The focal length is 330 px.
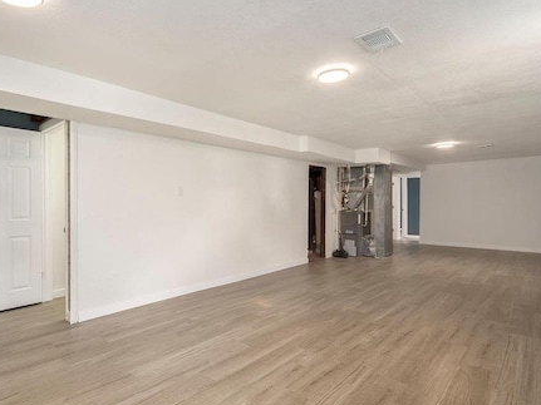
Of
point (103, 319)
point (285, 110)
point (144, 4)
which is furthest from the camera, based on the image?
point (285, 110)

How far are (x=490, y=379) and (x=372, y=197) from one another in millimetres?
6091

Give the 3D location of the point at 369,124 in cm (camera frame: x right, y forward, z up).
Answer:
(142, 533, 114)

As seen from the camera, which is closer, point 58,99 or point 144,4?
point 144,4

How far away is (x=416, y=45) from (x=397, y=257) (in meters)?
6.20

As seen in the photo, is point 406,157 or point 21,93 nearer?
point 21,93

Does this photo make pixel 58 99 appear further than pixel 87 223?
No

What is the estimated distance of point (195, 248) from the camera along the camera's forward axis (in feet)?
15.6

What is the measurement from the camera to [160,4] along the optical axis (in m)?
1.99

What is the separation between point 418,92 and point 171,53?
8.72 ft

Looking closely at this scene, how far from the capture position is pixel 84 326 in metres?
3.16

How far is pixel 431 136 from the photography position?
20.8ft

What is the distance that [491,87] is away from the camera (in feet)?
12.6

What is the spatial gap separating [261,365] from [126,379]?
3.31 ft

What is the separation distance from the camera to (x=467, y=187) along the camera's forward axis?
10.3 m

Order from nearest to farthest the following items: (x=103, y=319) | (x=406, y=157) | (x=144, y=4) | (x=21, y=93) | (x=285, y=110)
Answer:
1. (x=144, y=4)
2. (x=21, y=93)
3. (x=103, y=319)
4. (x=285, y=110)
5. (x=406, y=157)

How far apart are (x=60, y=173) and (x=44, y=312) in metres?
2.01

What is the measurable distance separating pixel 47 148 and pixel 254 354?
11.7 ft

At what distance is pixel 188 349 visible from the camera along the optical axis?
2.75m

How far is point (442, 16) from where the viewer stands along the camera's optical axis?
238 centimetres

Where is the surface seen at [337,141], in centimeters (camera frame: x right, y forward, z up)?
(119, 662, 113)

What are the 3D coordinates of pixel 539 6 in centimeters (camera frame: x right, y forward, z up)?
(159, 235, 117)

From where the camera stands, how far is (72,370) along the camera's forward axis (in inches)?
89.3
